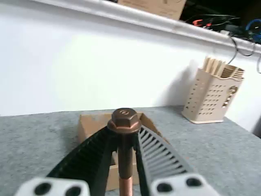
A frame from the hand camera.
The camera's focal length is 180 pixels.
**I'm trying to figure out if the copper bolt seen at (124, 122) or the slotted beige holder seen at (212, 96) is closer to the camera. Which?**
copper bolt

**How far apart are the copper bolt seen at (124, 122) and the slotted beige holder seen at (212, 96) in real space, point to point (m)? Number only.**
0.519

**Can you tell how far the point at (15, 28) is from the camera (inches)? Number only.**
14.2

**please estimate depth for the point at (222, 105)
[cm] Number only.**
61.2

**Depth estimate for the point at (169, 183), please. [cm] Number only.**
7.4

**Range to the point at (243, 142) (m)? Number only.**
0.558

